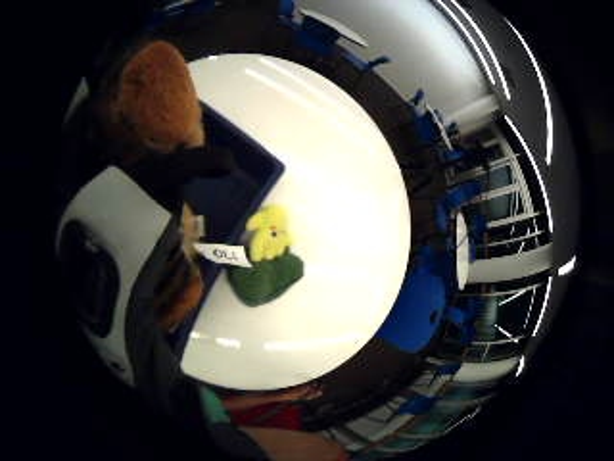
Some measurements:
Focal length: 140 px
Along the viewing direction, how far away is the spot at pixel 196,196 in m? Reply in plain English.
Around 0.224 meters.

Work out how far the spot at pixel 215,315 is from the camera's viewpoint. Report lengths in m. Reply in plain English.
Around 0.214 meters.

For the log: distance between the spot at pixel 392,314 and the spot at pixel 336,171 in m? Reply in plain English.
Best guess: 0.786 meters.

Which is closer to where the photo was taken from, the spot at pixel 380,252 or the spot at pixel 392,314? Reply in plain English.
The spot at pixel 380,252.

